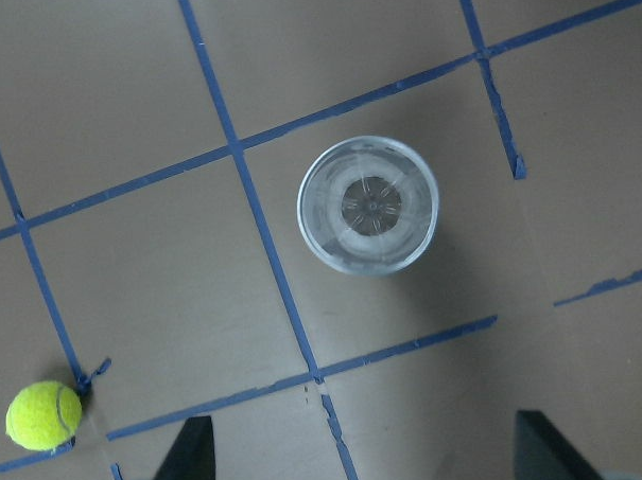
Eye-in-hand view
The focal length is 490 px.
The tennis ball bucket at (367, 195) is positioned to the gripper's right.
From the lens, the tennis ball bucket is about 47 cm away.
